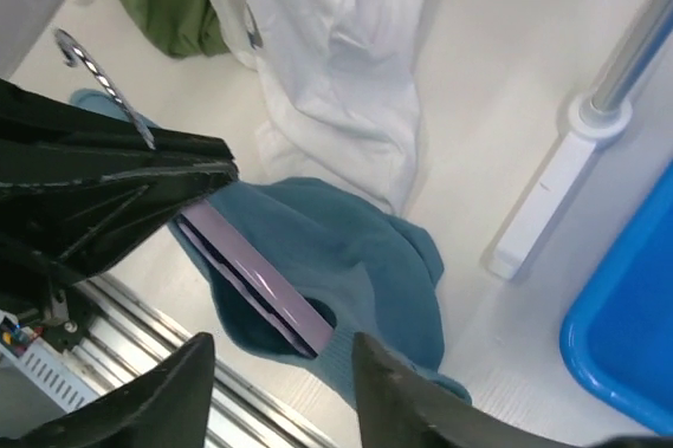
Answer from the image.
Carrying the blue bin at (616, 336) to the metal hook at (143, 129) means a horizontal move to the left in the frame.
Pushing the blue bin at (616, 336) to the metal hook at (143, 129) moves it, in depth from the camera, closer
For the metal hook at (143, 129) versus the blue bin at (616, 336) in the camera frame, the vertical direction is up.
